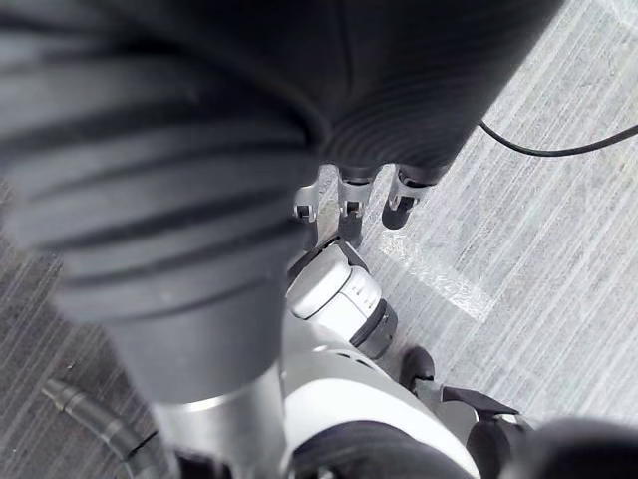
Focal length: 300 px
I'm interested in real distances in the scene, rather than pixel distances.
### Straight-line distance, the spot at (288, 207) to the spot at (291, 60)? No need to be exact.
around 3 cm

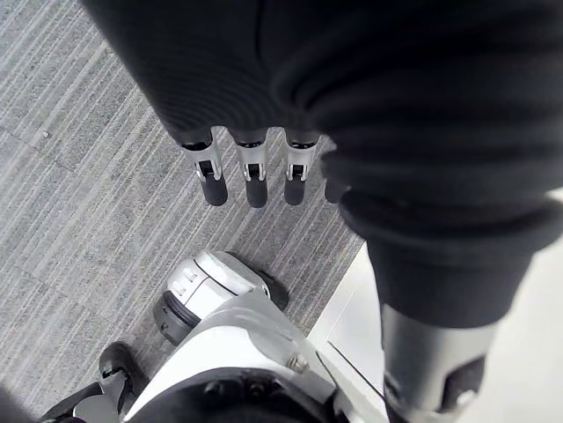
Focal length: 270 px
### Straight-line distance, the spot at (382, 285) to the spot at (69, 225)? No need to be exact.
around 64 cm

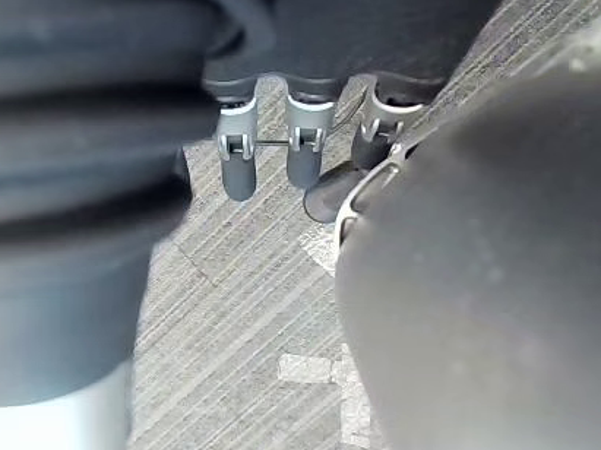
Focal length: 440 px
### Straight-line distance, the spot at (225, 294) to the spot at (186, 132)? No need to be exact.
around 61 cm

